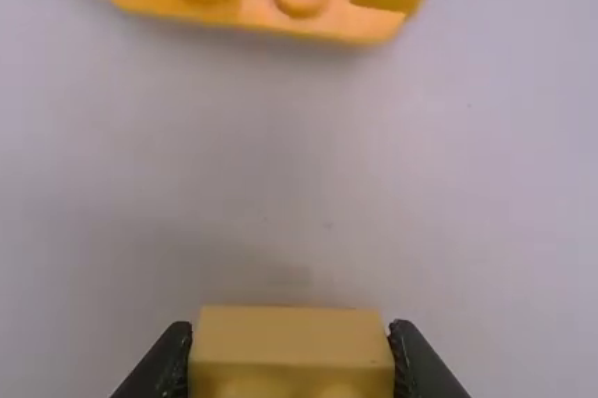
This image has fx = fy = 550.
[request] Camera-to-pale yellow block at (289,376) range, in millimeters? No need to be exact. Just the number.
[reply] 84
